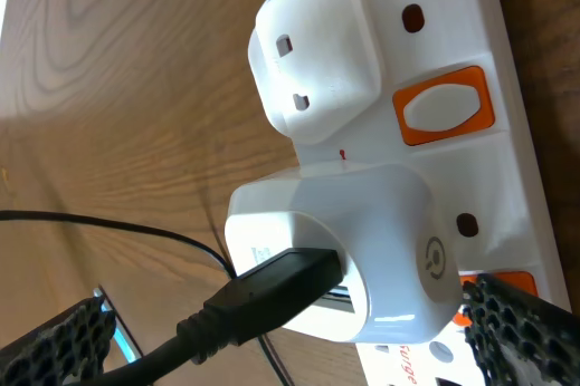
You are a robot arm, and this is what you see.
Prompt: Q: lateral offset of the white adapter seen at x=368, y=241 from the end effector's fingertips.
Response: right: 2.1cm

